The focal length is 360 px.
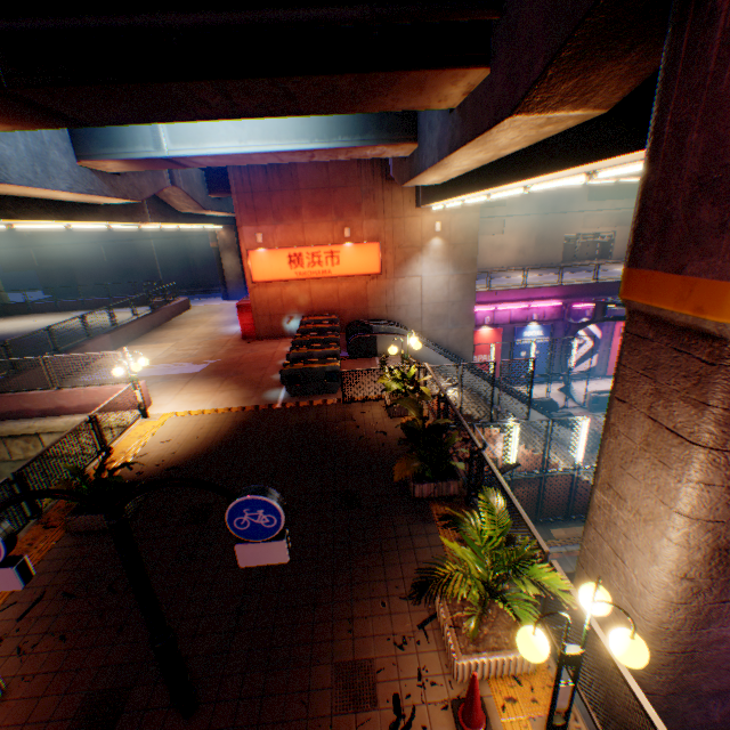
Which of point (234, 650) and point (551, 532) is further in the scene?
point (551, 532)

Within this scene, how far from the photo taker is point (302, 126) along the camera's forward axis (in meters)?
10.3

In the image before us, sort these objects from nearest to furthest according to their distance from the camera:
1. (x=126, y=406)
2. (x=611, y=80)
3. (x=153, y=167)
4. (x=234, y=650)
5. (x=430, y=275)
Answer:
(x=611, y=80), (x=234, y=650), (x=153, y=167), (x=126, y=406), (x=430, y=275)

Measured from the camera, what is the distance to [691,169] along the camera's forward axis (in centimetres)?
312

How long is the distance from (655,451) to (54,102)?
9.74 metres

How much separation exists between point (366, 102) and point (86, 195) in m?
8.95

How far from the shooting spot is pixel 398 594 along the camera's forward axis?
581cm

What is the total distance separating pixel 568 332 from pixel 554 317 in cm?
165

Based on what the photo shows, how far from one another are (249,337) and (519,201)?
36.9m

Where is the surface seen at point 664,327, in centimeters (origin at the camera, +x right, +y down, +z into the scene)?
(299, -37, 365)

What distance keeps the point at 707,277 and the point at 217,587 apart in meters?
7.61

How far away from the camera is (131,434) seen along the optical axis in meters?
11.1

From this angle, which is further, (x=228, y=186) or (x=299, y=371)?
(x=228, y=186)

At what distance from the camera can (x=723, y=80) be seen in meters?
2.81

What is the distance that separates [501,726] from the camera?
13.9 feet

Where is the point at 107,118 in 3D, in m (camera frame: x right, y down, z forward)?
(-4.75, -4.56, 6.74)

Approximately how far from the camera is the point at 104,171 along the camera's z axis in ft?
38.7

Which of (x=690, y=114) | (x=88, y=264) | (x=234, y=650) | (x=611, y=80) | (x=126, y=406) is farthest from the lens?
(x=88, y=264)

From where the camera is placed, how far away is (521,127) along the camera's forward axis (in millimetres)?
5734

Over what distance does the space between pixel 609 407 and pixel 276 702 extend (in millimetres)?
5555

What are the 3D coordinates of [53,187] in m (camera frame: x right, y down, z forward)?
(-7.91, -4.50, 9.26)

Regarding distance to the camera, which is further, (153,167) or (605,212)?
(605,212)

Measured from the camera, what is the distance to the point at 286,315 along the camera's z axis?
781 inches
